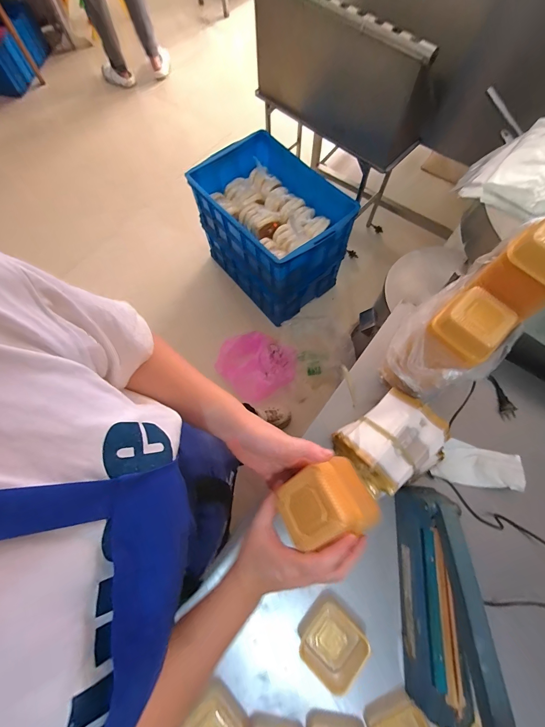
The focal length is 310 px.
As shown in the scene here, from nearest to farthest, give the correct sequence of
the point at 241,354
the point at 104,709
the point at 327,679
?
the point at 104,709
the point at 327,679
the point at 241,354

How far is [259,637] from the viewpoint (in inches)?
19.69

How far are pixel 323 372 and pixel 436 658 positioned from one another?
109.7 centimetres

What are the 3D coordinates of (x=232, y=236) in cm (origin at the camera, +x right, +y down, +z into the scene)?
(-16.9, -53.9, 130.7)

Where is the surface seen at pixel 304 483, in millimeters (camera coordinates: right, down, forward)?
(37, 137, 350)

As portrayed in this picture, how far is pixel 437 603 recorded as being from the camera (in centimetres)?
44.5

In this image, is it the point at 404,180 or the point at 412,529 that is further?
the point at 404,180

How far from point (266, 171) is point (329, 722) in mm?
1734

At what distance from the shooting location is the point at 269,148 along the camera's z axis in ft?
4.427

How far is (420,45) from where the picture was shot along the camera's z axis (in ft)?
2.922

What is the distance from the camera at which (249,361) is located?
4.637 feet

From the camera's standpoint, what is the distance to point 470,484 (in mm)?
570

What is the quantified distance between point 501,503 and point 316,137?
1774 millimetres

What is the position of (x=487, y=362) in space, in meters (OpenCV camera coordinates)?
(0.307, -0.001, 0.437)

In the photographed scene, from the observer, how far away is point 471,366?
1.471 feet

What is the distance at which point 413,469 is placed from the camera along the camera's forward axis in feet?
1.709

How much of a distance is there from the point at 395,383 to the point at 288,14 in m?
1.441

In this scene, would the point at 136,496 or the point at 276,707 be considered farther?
the point at 276,707

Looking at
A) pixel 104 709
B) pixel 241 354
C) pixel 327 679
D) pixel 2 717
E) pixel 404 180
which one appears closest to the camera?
pixel 2 717

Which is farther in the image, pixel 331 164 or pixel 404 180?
pixel 404 180

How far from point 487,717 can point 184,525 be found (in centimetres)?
38.8

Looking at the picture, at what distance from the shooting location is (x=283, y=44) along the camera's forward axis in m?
1.231

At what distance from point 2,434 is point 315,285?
1.440 metres
